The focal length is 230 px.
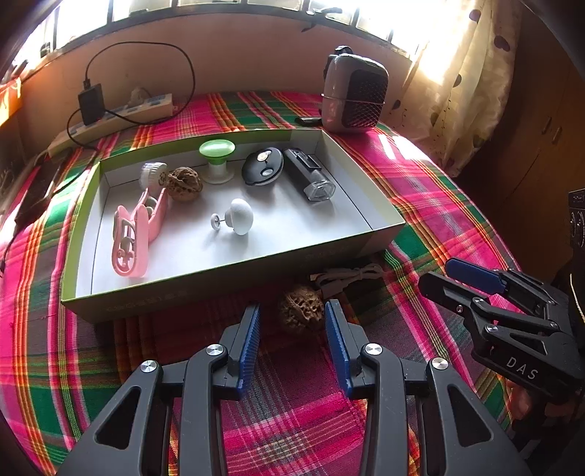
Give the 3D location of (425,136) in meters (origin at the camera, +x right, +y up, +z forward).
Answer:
(0.428, 0.364, 0.569)

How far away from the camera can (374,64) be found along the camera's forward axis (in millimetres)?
233

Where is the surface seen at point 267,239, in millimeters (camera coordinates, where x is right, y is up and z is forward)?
(-19, 7, 167)

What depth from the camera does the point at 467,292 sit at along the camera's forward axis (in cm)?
10.6

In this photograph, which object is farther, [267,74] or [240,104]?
[267,74]

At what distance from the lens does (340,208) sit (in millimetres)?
203

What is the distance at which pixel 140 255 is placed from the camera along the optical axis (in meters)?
0.118

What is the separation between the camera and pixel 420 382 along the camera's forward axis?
60 millimetres

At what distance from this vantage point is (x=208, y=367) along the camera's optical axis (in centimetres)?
6.7

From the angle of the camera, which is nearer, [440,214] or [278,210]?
[278,210]

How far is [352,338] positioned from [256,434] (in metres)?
0.077

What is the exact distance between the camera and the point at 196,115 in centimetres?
29.2

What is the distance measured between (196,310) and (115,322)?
60 millimetres

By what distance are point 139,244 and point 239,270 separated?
0.070 meters

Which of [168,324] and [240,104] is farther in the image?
[240,104]

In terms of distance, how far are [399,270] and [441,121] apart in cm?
69.4

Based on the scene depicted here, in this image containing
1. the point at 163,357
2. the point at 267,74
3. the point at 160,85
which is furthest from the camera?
the point at 267,74

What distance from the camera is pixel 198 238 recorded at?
15.6 cm

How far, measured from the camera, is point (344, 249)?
14.6cm

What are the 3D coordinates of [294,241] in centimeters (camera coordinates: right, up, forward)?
(0.1, 0.5, 17.0)

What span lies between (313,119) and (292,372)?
344 millimetres

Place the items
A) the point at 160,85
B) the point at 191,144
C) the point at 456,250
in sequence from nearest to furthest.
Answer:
the point at 191,144, the point at 456,250, the point at 160,85

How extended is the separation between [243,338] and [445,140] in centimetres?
83.6
